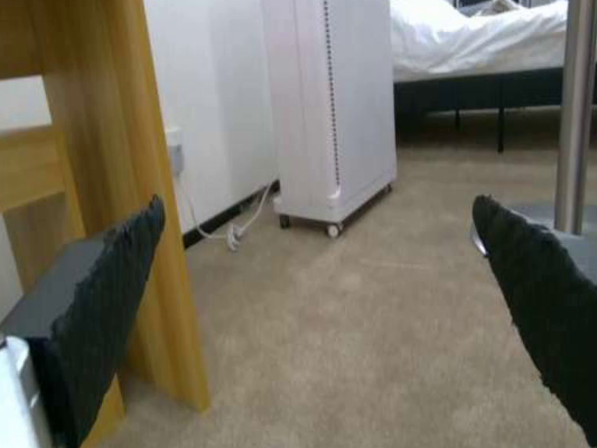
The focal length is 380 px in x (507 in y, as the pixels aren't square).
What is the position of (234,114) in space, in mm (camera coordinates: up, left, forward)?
(386, 300, 1767)

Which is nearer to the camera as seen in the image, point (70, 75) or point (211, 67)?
point (70, 75)

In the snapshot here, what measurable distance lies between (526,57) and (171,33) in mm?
1827

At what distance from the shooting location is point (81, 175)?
835 mm

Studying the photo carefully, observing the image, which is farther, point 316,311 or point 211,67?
point 211,67

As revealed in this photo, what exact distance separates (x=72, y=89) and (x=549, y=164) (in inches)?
76.82

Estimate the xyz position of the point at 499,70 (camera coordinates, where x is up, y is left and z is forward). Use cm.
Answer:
(64.7, -112.5, 211.4)

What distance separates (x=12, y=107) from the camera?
1030 mm

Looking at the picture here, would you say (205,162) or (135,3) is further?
(205,162)

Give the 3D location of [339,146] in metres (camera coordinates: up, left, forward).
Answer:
(0.210, -0.146, 1.352)

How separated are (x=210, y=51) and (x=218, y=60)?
5.1cm

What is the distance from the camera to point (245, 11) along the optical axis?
176.0 centimetres

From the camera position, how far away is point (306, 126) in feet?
4.47

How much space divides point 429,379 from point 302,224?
902mm

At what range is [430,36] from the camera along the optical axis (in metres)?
2.21

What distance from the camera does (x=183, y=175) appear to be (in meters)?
1.56

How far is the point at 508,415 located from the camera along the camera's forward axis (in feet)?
2.27

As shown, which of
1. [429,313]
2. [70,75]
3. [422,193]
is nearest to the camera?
[70,75]

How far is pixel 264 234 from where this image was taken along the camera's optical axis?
1.59m

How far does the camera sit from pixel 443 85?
7.968 ft

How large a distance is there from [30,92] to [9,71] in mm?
364

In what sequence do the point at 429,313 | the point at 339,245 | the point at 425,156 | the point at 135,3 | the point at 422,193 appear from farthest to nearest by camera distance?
the point at 425,156, the point at 422,193, the point at 339,245, the point at 429,313, the point at 135,3

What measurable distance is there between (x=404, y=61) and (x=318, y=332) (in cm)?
178.2
